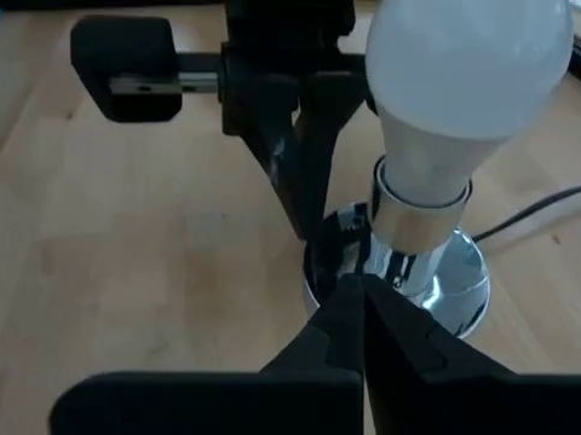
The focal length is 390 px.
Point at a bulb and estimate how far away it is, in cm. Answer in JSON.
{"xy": [469, 56], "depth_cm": 11.4}
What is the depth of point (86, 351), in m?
0.187
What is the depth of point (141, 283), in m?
0.214
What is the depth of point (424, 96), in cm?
12.4
